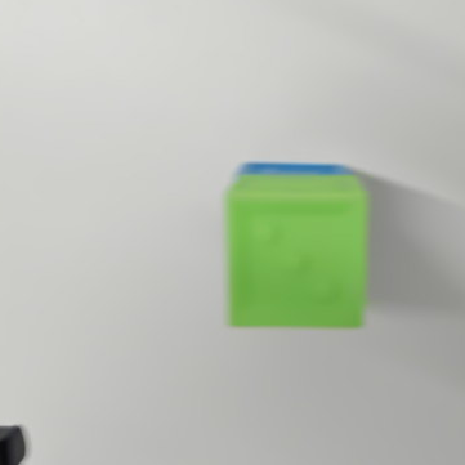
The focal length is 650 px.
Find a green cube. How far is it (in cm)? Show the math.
Position in the image: (298, 218)
Endpoints: (229, 244), (366, 246)
Size in pixels = sqrt((366 - 229)^2 + (246 - 244)^2) = 137 px
Physical size ≈ 5.2 cm
Depth = focal length * physical size / size in pixels = 650 * 5.2 / 137 = 24.7 cm
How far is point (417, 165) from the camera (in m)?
0.34
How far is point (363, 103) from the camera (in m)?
0.33
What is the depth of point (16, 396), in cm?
37.5
